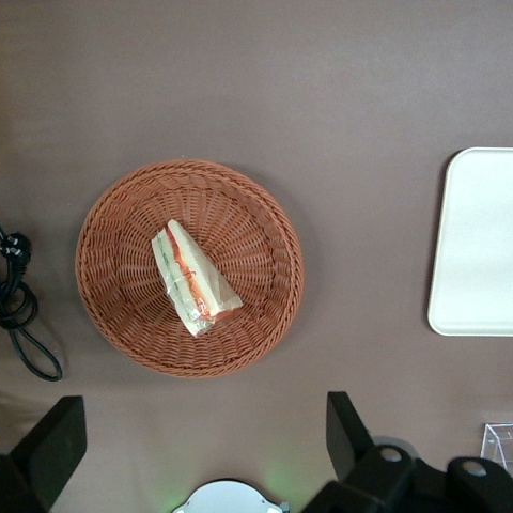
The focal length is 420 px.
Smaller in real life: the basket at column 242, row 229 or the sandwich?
The sandwich

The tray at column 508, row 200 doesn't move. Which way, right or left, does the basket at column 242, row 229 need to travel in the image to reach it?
Right

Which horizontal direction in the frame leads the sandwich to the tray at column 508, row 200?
Right

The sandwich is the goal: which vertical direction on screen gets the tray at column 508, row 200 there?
Down

